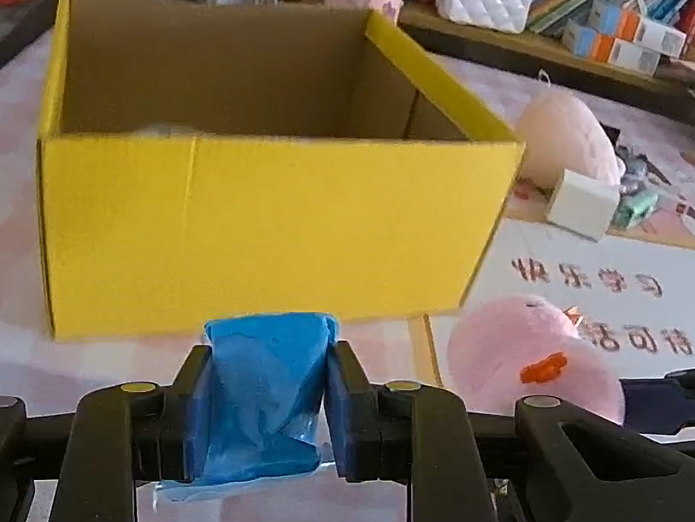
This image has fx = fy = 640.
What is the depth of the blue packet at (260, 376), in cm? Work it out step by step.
Actual span ≈ 3.5 cm
Edge pixels: (249, 481), (268, 315)
Span in pixels = √((268 - 249)² + (481 - 315)²) = 167 px
Distance = focal length × actual span / span in pixels = 640 × 3.5 / 167 = 13.4 cm
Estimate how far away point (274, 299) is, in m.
0.34
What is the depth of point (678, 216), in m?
0.56
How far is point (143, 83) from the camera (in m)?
0.47
